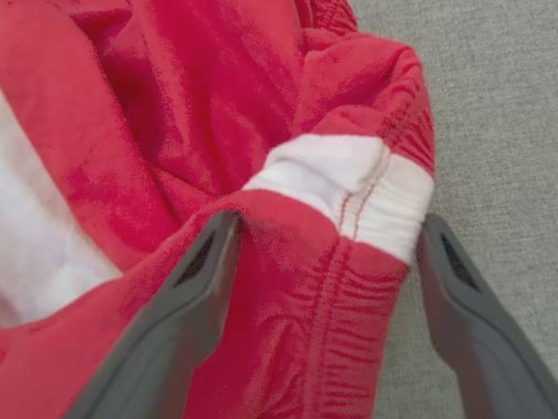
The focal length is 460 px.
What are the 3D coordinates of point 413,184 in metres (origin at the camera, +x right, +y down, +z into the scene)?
(0.032, -0.006, 0.106)

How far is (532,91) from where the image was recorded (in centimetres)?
14.0

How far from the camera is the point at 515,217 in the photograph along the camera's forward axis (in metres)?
0.13

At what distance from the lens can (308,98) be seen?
0.12 meters

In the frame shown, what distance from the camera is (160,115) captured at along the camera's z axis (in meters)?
0.15

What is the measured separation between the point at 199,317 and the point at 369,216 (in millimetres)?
43

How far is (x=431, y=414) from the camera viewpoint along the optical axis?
128 millimetres

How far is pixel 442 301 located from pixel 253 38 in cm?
8.6

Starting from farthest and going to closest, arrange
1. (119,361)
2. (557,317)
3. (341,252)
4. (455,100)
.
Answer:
(455,100) → (557,317) → (341,252) → (119,361)

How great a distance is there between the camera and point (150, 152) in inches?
5.89

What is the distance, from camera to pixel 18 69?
145mm

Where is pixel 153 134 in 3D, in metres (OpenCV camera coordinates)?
(-0.040, -0.024, 0.150)

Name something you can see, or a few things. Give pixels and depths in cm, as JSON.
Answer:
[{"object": "garment", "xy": [187, 41], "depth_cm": 13.6}]

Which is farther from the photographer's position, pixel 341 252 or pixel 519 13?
pixel 519 13

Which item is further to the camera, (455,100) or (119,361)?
(455,100)

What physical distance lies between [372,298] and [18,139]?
0.11 metres

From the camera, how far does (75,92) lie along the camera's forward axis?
0.14 metres

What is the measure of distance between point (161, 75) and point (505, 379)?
11.8cm
